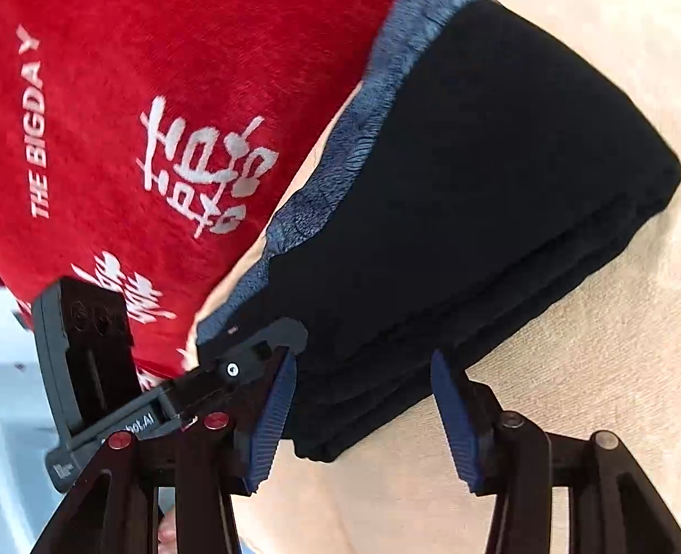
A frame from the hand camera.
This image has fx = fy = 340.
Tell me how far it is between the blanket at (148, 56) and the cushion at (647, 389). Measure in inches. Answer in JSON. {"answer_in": 13.2}
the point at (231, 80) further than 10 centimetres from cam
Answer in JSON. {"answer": true}
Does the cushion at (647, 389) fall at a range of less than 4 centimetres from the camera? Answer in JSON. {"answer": false}
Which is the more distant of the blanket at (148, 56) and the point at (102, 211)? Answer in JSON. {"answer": "point at (102, 211)"}
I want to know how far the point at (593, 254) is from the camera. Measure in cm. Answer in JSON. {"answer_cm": 10.3}
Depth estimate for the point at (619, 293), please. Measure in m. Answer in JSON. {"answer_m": 0.097}
